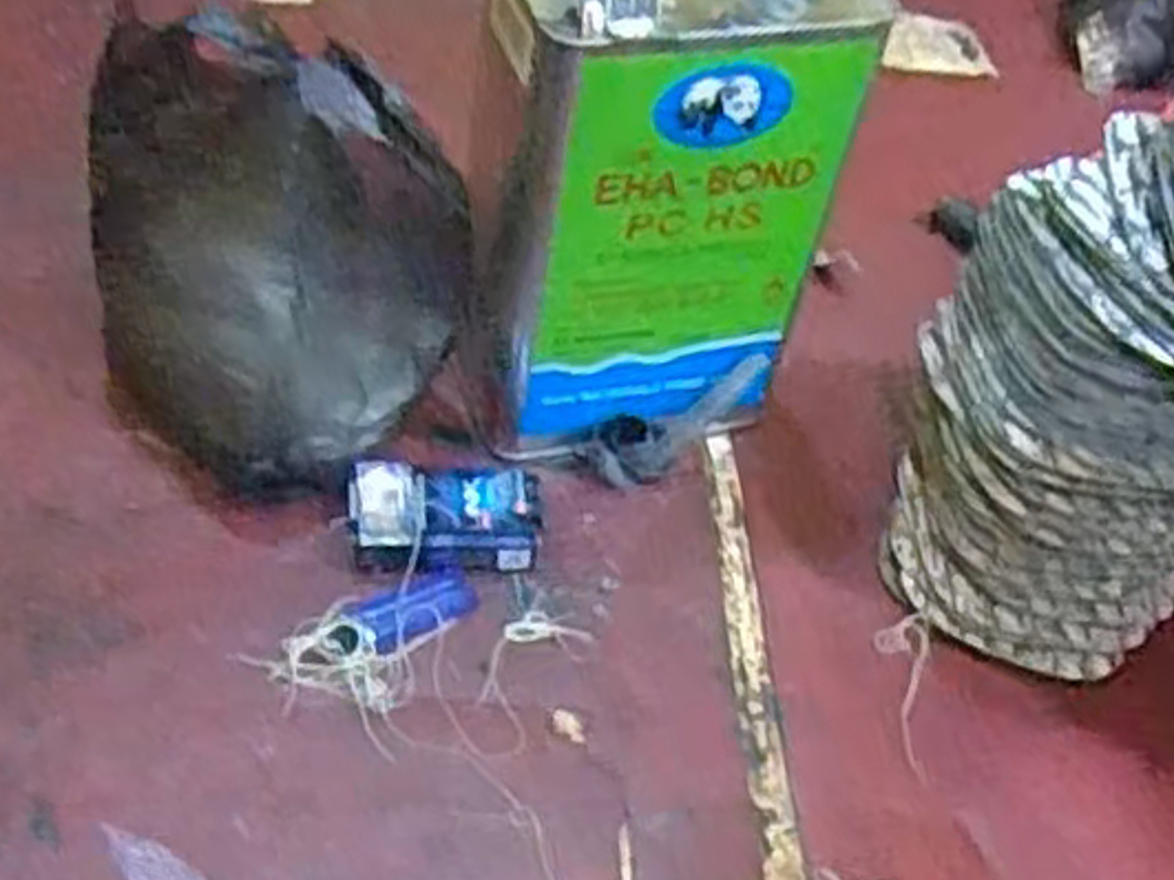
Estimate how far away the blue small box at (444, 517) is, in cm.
72.1
